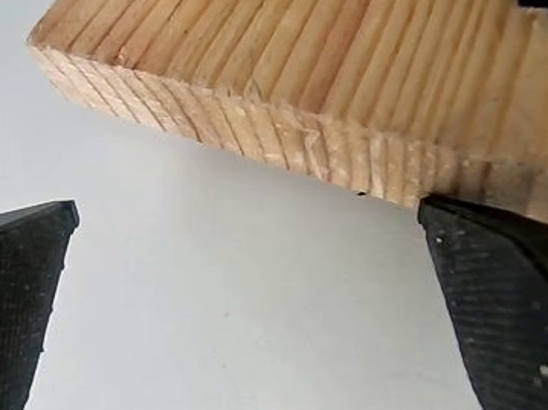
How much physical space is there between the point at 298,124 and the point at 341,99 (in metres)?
0.010

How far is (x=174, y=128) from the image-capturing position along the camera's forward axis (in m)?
0.122

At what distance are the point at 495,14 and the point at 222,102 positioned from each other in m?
0.059

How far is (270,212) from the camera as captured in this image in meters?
0.124

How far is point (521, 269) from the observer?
0.068 meters

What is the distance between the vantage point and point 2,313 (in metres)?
0.069

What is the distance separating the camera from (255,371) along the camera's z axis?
4.36 inches

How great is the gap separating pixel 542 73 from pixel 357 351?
0.067m

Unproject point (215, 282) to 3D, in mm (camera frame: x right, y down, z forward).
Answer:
(-15, 20, 120)

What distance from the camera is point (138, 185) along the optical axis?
0.134 metres

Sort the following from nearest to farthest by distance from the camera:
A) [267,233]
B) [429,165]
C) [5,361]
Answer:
[5,361], [429,165], [267,233]

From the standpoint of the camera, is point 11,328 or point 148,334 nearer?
point 11,328

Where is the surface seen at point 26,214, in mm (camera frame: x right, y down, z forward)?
(-45, 2, 81)

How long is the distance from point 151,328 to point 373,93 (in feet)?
0.259

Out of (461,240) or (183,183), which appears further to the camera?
(183,183)

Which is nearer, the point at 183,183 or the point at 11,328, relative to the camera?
the point at 11,328

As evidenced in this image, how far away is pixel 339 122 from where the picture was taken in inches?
3.66

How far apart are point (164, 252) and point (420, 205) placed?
0.067 meters

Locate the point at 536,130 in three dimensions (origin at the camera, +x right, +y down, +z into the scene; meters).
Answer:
(0.046, -0.013, 0.086)

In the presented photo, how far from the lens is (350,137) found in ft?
0.311

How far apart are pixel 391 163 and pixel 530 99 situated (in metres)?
0.026

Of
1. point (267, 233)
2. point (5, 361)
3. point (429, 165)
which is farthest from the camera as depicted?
point (267, 233)

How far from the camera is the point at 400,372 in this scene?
0.342 feet
